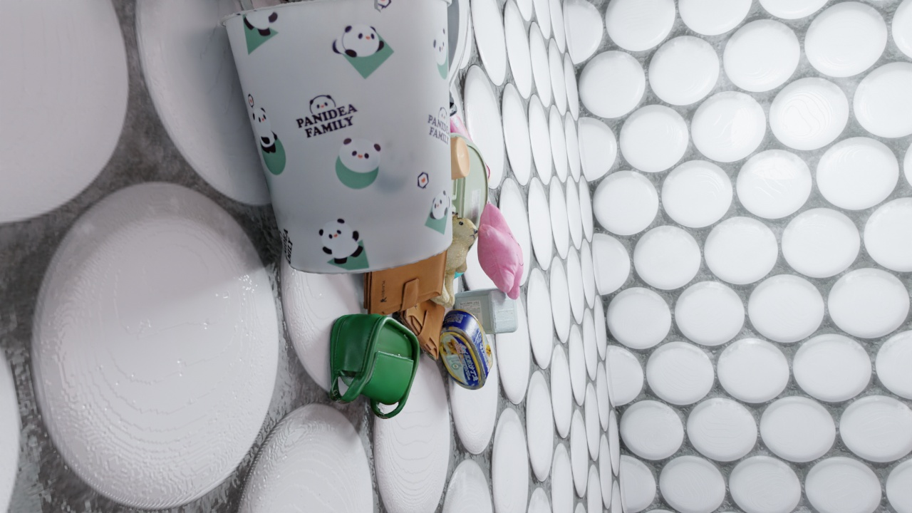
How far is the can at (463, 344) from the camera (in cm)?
111.7
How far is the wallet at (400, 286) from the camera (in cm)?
89.3
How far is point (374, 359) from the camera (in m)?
0.793
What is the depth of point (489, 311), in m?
1.170
